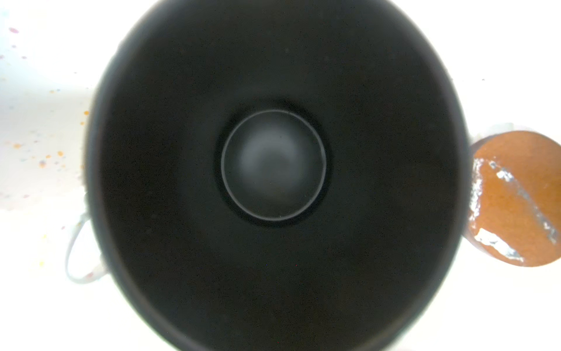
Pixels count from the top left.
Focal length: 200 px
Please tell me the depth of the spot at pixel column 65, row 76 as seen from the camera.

About 13.4 centimetres.

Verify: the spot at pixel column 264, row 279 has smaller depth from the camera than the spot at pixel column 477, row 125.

yes

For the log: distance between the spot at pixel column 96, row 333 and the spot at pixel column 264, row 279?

Estimated: 19.3 centimetres.

